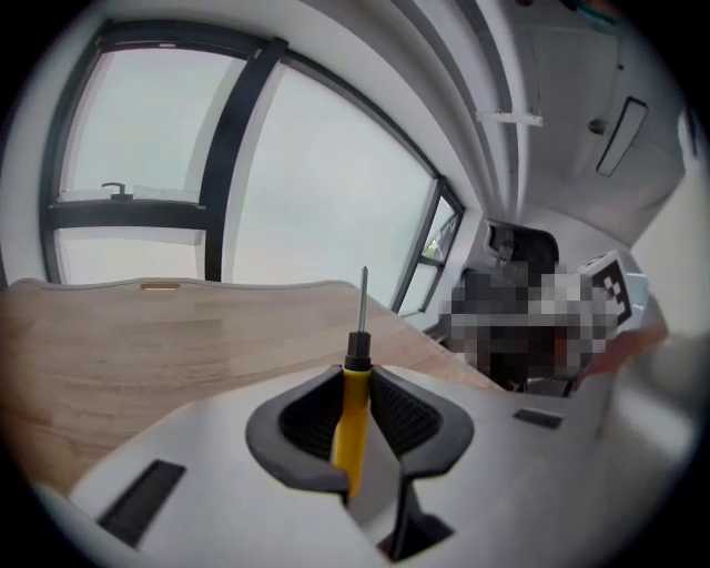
Prompt: Locate the screwdriver with one point.
Response: (353,389)

